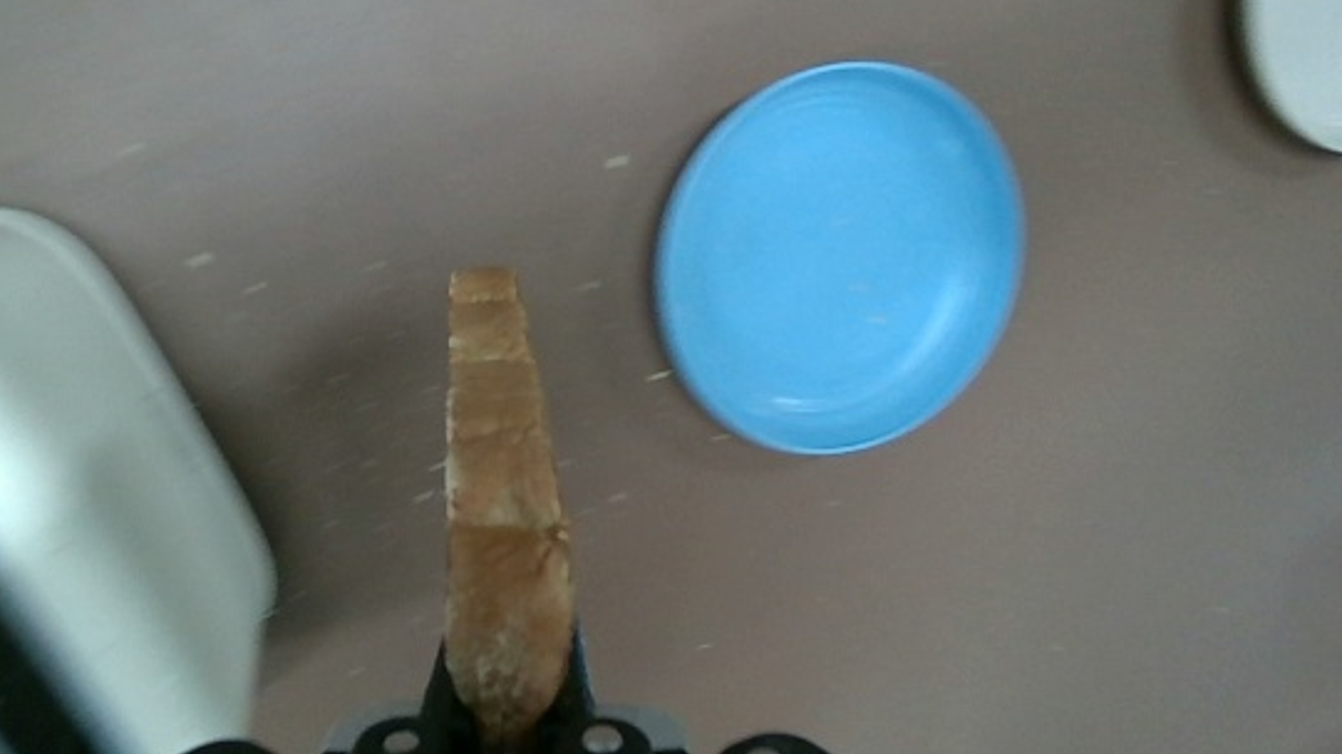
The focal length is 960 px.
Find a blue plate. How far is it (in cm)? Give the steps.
Pixel: (842, 246)
Opposite edges: (839, 65), (839, 450)
Span in pixels = 450 − 65 = 385 px
Actual span ≈ 19.8 cm
Distance = focal length × actual span ÷ span in pixels = 960 × 19.8 ÷ 385 = 49.4 cm
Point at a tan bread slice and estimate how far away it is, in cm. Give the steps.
Pixel: (509, 586)
Opposite edges: (447, 507), (559, 507)
Span in pixels = 559 − 447 = 112 px
Actual span ≈ 1.6 cm
Distance = focal length × actual span ÷ span in pixels = 960 × 1.6 ÷ 112 = 13.7 cm
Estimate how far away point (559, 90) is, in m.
0.452
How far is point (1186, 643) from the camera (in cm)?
62.9
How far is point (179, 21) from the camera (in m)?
0.405
